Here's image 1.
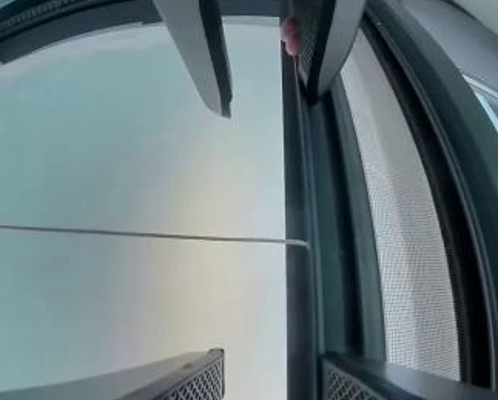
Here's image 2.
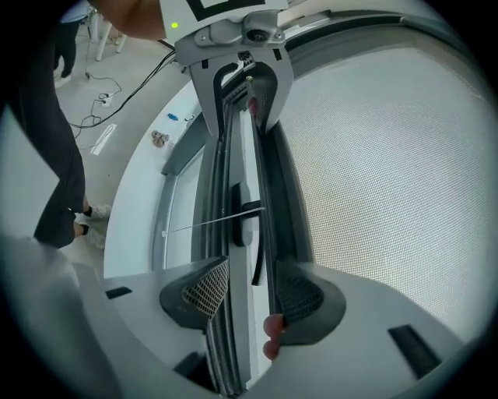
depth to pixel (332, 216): 144 mm
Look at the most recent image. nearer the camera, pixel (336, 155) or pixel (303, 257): Pixel (303, 257)
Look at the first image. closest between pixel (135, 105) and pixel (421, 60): Pixel (421, 60)
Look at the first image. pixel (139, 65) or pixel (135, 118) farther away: Pixel (139, 65)
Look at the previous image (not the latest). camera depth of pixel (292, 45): 157 mm
